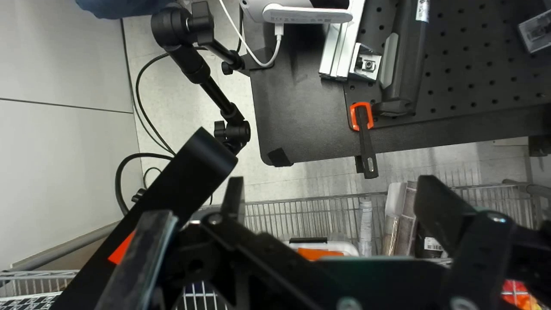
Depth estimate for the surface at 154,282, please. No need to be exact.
Depth: 8 cm.

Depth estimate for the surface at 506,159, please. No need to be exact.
Depth: 109 cm.

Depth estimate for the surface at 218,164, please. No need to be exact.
Depth: 19 cm.

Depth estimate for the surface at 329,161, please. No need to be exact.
Depth: 124 cm.

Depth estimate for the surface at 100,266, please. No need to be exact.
Depth: 21 cm.

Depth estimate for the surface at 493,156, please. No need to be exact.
Depth: 111 cm.

